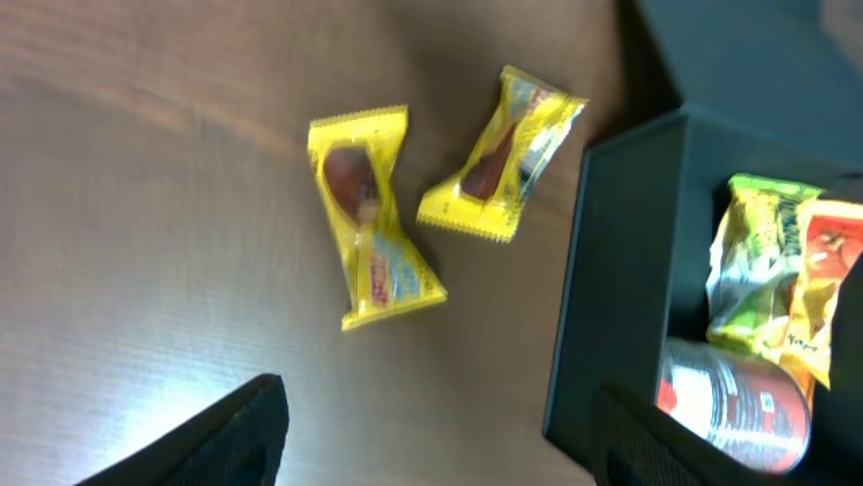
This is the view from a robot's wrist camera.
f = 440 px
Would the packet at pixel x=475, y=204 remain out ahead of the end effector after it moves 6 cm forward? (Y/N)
Y
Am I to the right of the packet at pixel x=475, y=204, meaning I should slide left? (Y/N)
N
